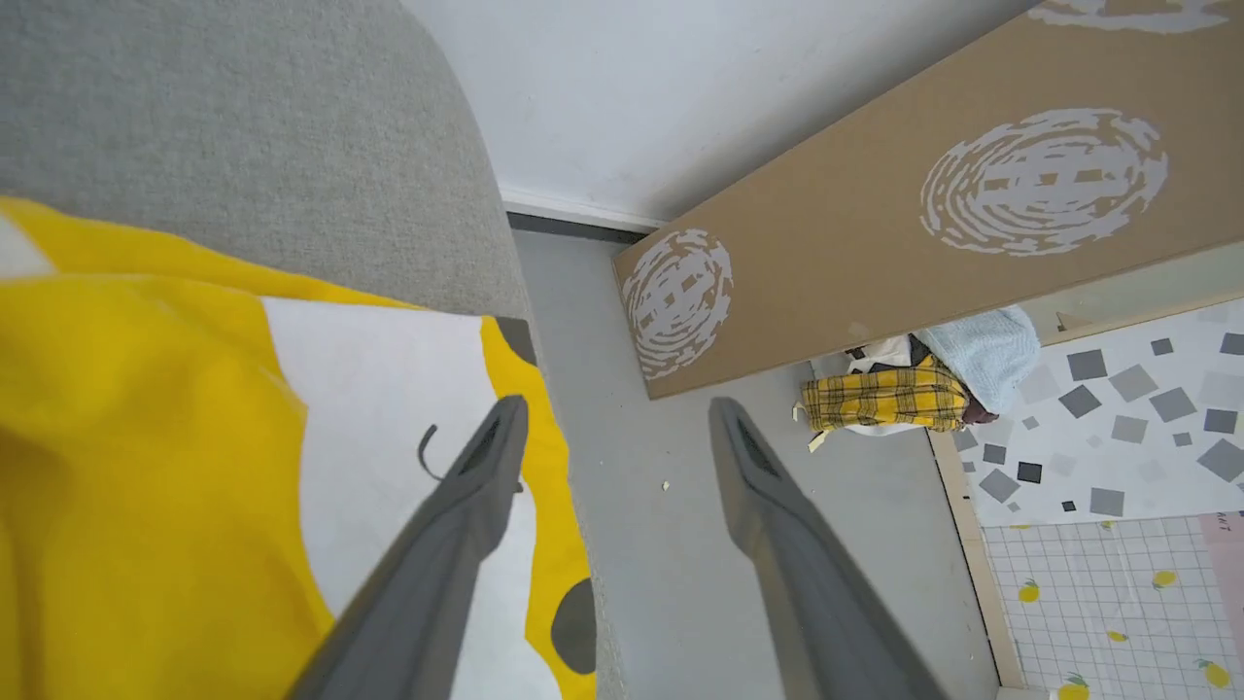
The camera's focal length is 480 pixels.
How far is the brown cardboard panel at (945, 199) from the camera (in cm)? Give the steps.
True span ≈ 23.0 cm
Edges: (908, 80), (983, 316)
Apparent span = √((983 - 908)² + (316 - 80)²) = 248 px
Distance from the camera = focal length · true span / apparent span = 480 · 23.0 / 248 = 44.5 cm
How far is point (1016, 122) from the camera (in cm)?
38.7
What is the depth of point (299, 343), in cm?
13.2
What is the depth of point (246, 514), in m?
0.105
